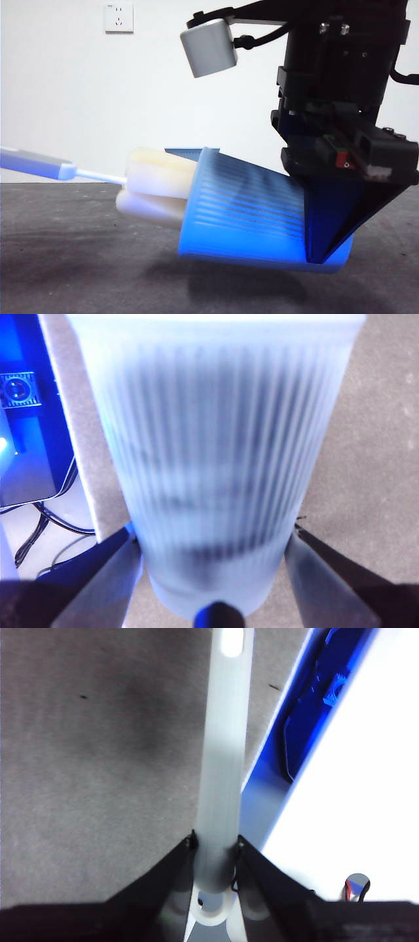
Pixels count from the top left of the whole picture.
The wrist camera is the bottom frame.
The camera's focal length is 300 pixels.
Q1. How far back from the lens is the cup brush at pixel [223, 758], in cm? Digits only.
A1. 11.6

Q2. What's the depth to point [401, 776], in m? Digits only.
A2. 0.220

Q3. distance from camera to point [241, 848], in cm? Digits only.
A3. 11.5

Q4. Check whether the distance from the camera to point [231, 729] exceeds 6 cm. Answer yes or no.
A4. yes

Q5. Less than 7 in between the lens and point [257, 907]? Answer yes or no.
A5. yes

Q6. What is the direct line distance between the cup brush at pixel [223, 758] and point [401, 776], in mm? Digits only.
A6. 170

